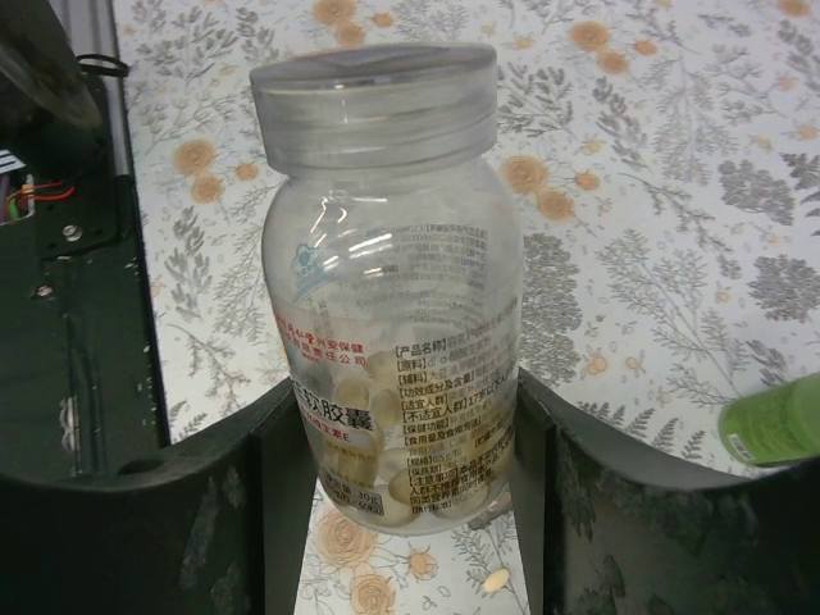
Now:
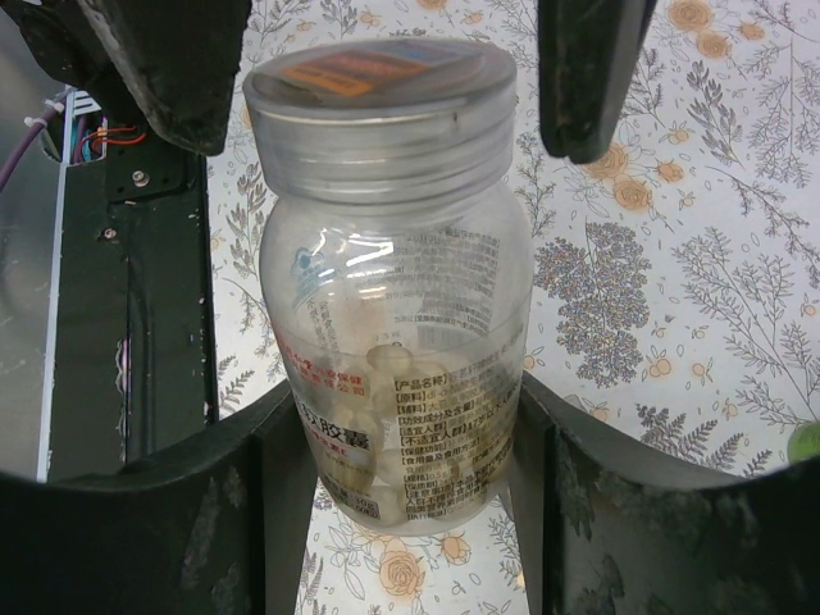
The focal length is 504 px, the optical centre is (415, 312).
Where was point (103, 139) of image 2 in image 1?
[29, 196]
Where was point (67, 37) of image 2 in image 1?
out of view
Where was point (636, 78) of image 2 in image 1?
[547, 97]
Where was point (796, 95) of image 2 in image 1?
[690, 102]
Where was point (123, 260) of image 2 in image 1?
[61, 317]
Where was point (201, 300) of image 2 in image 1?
[146, 348]
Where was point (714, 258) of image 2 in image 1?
[634, 257]
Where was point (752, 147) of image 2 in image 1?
[657, 153]
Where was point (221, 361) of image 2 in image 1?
[172, 408]
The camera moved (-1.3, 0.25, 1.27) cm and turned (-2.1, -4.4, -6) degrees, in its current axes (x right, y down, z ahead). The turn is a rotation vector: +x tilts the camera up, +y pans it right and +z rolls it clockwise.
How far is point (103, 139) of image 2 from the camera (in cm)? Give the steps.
Match in image 1: (29, 196)
Lens distortion: small
With the camera's turn undone = (29, 196) rotated by (2.1, 4.4, 6) degrees = (98, 147)
Shift in y = 147 - 139 = 8 px, too small to triangulate
Depth by eye ≈ 45.7 cm
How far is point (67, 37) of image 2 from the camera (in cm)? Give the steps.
Match in image 1: out of view, so can't triangulate
Depth by eye ≈ 34.4 cm
